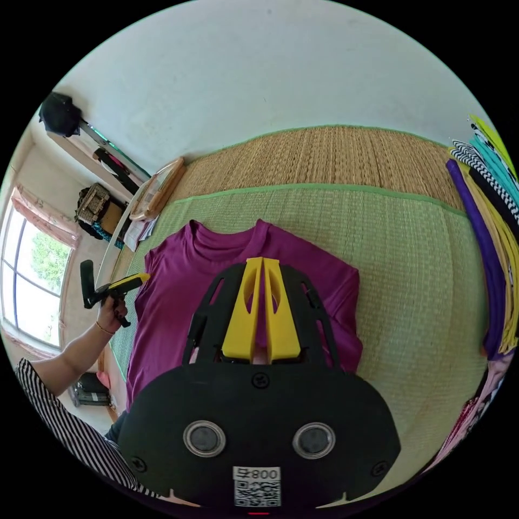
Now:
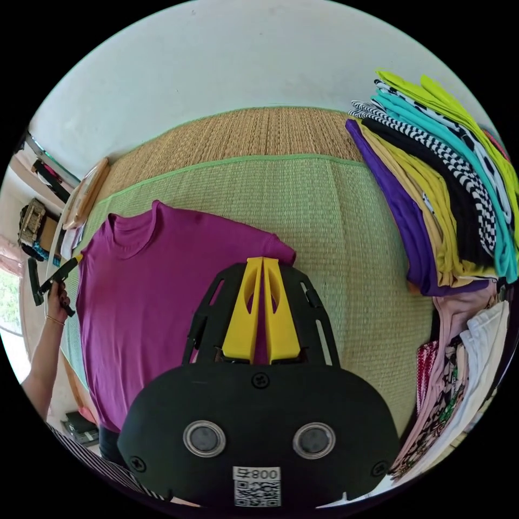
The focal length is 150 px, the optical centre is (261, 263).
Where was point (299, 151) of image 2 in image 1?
[413, 190]
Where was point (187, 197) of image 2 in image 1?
[297, 221]
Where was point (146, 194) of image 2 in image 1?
[239, 205]
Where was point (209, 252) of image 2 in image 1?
[329, 296]
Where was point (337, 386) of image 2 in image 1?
on the gripper
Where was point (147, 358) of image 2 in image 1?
hidden
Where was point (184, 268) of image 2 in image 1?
hidden
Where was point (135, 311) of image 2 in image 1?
hidden
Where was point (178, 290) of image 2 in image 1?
hidden
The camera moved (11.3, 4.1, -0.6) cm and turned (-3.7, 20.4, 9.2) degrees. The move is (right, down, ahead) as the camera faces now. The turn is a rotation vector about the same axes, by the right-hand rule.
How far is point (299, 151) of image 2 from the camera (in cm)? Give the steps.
Match in image 1: (413, 190)
Lens distortion: too large to triangulate
Depth by eye ≈ 27.1 cm
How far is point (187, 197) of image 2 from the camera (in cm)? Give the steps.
Match in image 1: (297, 221)
Lens distortion: too large to triangulate
Depth by eye ≈ 28.3 cm
